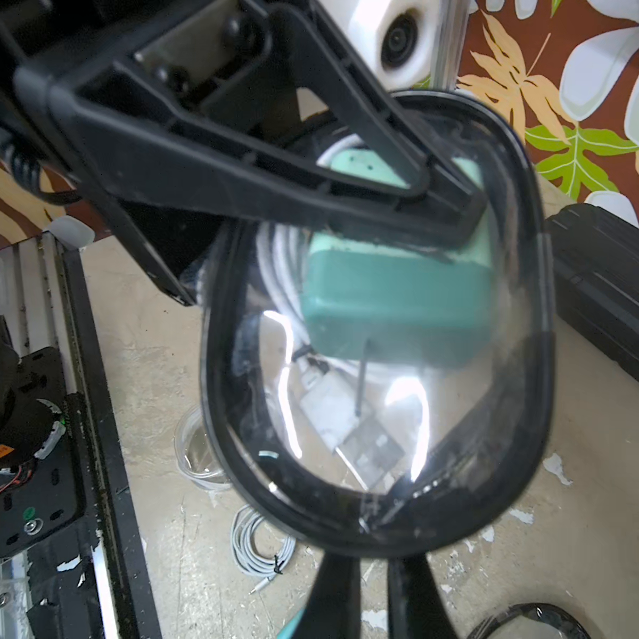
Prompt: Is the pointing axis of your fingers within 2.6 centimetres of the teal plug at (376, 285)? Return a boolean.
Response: false

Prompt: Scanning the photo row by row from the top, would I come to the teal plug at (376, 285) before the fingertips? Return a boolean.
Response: true

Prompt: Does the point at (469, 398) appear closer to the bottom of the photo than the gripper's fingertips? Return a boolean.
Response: false

